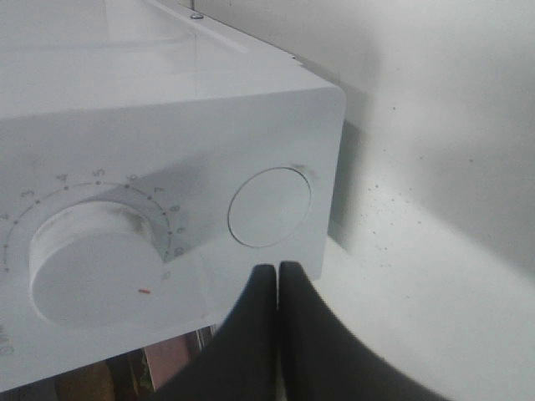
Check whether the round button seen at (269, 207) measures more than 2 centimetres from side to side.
Yes
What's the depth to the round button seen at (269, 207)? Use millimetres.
158
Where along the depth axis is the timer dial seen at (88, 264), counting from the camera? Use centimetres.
11.7
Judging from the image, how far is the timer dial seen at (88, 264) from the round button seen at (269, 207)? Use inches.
2.6
